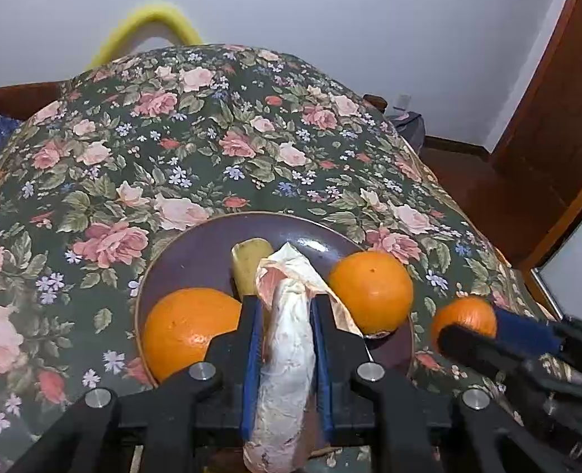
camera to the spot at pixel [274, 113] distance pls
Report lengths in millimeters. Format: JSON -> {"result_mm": 488}
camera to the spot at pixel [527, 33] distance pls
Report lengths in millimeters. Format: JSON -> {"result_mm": 1457}
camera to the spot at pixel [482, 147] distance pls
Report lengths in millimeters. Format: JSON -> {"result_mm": 2117}
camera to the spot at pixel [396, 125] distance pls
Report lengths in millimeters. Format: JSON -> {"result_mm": 1434}
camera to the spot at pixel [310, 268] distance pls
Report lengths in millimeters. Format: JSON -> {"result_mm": 213}
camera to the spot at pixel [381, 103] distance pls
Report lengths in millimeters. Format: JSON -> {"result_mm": 900}
